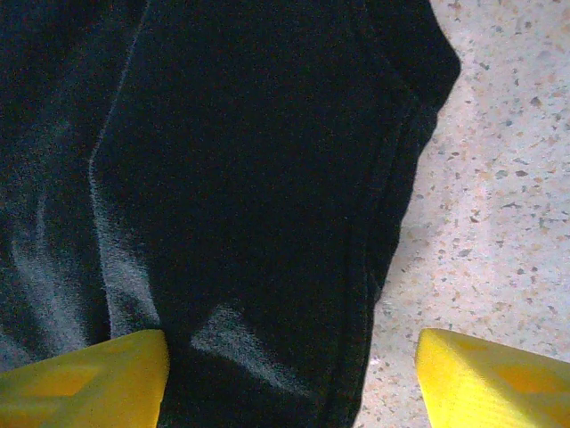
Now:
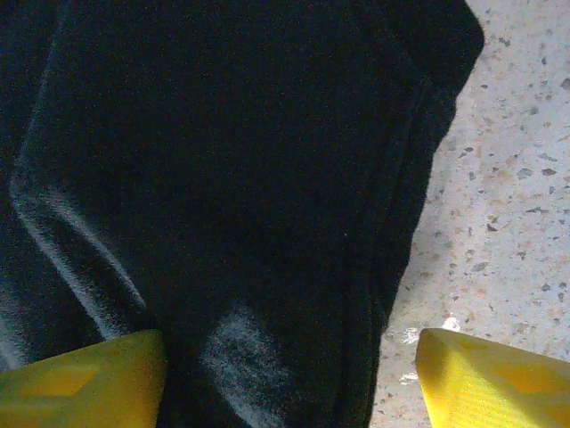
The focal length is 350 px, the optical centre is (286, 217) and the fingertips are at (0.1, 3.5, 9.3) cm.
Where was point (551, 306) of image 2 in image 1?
[525, 287]
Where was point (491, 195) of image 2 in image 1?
[473, 192]
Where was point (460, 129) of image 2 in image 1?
[447, 137]
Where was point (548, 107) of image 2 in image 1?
[520, 120]
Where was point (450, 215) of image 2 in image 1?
[439, 208]
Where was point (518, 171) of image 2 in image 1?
[496, 172]
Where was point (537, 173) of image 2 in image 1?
[512, 174]
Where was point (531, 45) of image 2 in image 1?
[506, 70]
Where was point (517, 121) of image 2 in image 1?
[495, 131]
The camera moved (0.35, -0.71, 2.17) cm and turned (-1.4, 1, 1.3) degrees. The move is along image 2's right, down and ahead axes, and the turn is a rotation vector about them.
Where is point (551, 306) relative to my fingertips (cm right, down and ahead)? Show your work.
Same point in image 1: (525, 287)
Lens distortion: small
Corrected for the turn = (525, 287) rotated by (1.4, -1, -1.3) degrees = (517, 272)
Disparity in x = 517 - 551 = -34 px
Pixels from centre = 517 - 286 = 231 px
Depth = (focal length · move right - pixels from centre · move ahead) / disparity = (350 · 0.35 - 231 · 2.17) / (-34) = (122.5 - 501.27) / (-34) = -378.77 / (-34) = 11.1 cm
Right of the camera = (x - centre x) · depth / focal length = (551 - 286) · 11.1 / 350 = 8.4 cm
Down from the camera = (y - centre y) · depth / focal length = (306 - 217) · 11.1 / 350 = 2.8 cm
Offset = (right, down, depth) - fingertips = (8.4, 2.8, 11.1) - (0.1, 3.5, 9.3) = (8.3, -0.7, 1.8) cm
Between the fingers? no
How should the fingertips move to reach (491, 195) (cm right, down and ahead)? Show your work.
Same point in image 1: (473, 192)
Lens distortion: small
Corrected for the turn = (473, 192) rotated by (1.4, -1, -1.3) degrees = (465, 180)
Disparity in x = 465 - 491 = -26 px
Pixels from centre = 465 - 286 = 179 px
Depth = (focal length · move right - pixels from centre · move ahead) / disparity = (350 · 0.35 - 179 · 2.17) / (-26) = (122.5 - 388.43) / (-26) = -265.93 / (-26) = 10.2 cm
Right of the camera = (x - centre x) · depth / focal length = (491 - 286) · 10.2 / 350 = 6.0 cm
Down from the camera = (y - centre y) · depth / focal length = (195 - 217) · 10.2 / 350 = -0.6 cm
Offset = (right, down, depth) - fingertips = (6.0, -0.6, 10.2) - (0.1, 3.5, 9.3) = (5.9, -4.1, 0.9) cm
Between the fingers? no
